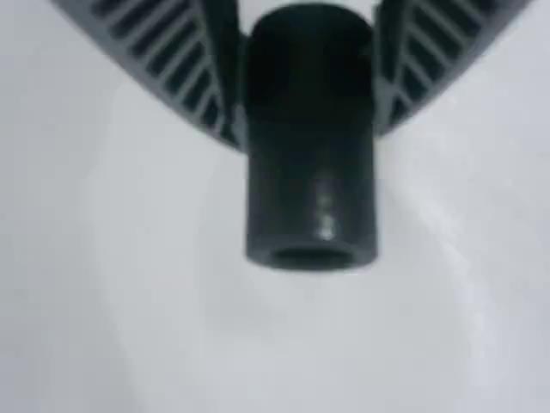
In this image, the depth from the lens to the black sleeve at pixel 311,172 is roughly 9.2 cm.
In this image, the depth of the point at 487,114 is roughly 19.2 cm.
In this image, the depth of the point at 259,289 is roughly 20.3 cm.
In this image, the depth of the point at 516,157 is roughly 19.7 cm.
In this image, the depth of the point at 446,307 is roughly 21.3 cm.
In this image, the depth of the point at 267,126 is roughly 9.7 cm.
